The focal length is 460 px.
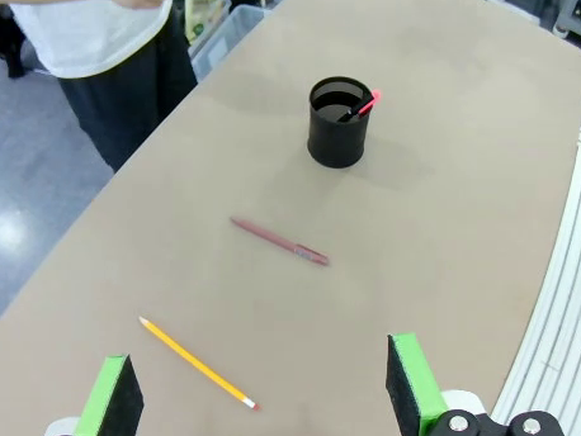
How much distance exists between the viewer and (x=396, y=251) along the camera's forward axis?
1.932ft

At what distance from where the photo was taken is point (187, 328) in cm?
54.3

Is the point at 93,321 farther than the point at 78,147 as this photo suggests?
No

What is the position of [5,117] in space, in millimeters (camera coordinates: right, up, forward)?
(-1402, 513, 1944)

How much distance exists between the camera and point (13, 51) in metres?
1.959

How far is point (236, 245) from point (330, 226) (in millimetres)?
125

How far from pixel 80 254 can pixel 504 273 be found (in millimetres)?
578

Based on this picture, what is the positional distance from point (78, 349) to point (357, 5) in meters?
0.765

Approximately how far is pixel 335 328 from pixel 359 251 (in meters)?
0.107

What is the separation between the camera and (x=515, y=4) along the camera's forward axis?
225.8 centimetres

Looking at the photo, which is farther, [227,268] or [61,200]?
[61,200]

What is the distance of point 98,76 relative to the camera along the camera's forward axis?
83.0 cm

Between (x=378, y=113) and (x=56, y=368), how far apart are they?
0.589 meters

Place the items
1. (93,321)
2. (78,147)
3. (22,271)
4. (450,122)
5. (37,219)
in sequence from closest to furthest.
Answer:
(93,321)
(450,122)
(22,271)
(37,219)
(78,147)

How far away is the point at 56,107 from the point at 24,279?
0.876 m

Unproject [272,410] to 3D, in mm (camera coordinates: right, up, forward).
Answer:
(-19, -220, 497)

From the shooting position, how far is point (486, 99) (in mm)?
713

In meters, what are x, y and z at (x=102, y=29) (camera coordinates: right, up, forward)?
(-0.337, 0.346, 0.741)

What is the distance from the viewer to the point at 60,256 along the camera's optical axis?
58.7 centimetres

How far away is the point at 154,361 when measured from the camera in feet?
1.713

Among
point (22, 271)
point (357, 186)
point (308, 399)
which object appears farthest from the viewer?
point (22, 271)

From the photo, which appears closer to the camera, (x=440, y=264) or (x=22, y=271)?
(x=440, y=264)

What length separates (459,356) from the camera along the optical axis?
524 millimetres
